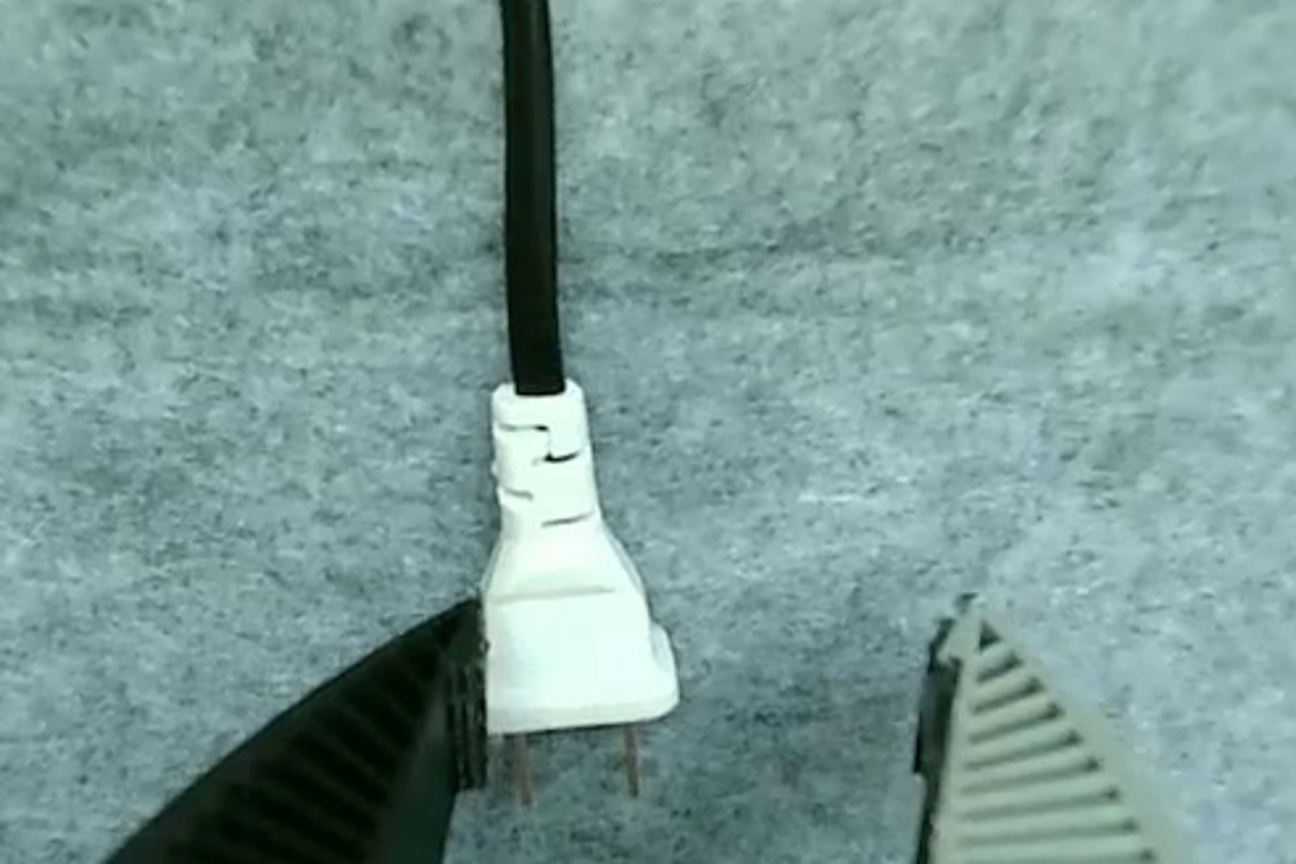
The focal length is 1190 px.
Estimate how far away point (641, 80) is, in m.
0.109
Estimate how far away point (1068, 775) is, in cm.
9.7
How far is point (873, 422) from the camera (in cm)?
12.7
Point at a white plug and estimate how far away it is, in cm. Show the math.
Location: (578, 649)
Edges: (568, 382), (584, 724)
Span in pixels = sqrt((584 - 568)^2 + (724 - 382)^2) = 342 px
Actual span ≈ 3.6 cm
Depth = focal length * actual span / span in pixels = 1190 * 3.6 / 342 = 12.5 cm
